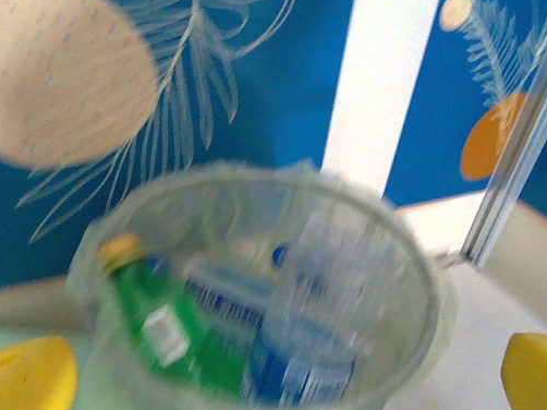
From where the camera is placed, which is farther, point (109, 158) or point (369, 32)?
point (369, 32)

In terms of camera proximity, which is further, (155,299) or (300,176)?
(300,176)

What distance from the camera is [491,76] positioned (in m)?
0.623

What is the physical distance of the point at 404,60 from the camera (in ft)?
1.758

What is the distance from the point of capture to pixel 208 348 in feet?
0.977

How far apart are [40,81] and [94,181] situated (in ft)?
0.371

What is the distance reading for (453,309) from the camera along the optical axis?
0.325 meters

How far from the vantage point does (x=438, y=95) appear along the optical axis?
596 millimetres

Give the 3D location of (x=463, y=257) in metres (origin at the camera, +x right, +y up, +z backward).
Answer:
(0.383, -0.106, -0.854)

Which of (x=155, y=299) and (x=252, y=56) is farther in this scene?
(x=252, y=56)

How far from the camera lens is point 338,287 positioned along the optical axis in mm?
368

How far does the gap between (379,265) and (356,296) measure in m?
0.042

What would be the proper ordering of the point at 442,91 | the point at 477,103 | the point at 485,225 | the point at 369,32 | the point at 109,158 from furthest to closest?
the point at 485,225 → the point at 477,103 → the point at 442,91 → the point at 369,32 → the point at 109,158

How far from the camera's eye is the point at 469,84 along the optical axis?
61.0 centimetres

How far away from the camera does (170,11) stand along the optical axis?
0.390 metres

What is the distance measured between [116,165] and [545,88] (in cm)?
65.2

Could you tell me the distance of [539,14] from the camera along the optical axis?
1.951 feet

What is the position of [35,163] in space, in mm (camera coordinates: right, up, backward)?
(-229, 40, -413)

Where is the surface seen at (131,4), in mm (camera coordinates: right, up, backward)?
(-125, 176, -373)

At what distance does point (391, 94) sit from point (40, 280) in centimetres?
48.2

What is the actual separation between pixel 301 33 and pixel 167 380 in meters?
0.361

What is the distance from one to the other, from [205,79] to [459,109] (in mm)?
397

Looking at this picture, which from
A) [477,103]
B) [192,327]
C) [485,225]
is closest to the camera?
[192,327]
